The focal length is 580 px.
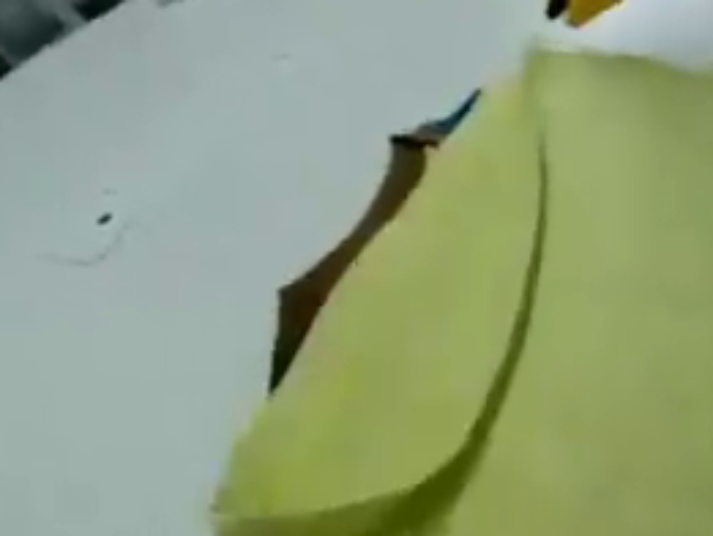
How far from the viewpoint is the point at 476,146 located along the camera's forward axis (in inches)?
10.65

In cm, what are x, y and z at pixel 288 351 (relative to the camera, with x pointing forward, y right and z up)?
(20.1, -2.4, -2.9)

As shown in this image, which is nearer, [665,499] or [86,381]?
[665,499]

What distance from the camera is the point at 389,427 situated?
163 millimetres

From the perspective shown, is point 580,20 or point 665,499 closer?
point 665,499

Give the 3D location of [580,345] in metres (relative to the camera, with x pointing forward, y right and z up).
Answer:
(0.179, 0.074, -0.023)

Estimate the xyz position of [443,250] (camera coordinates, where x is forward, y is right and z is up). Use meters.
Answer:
(0.216, 0.033, 0.007)

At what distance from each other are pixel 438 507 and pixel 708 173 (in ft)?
0.671

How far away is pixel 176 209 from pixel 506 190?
0.171 meters

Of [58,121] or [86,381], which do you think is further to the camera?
[58,121]

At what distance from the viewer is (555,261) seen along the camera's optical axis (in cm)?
21.0

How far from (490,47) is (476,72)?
46 mm

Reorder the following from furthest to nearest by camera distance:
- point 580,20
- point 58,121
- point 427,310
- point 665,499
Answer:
point 58,121 → point 580,20 → point 427,310 → point 665,499

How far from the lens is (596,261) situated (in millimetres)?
207

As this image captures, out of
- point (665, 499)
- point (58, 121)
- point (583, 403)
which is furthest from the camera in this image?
point (58, 121)

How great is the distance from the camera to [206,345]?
0.713ft

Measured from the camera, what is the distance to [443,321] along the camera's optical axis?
191 millimetres

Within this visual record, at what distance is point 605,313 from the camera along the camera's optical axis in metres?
0.188

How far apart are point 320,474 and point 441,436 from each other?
0.036 m

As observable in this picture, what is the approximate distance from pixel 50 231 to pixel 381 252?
0.721 ft

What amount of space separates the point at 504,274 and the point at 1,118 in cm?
61.3

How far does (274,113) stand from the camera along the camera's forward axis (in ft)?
1.213

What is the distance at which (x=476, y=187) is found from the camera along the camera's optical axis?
0.804ft
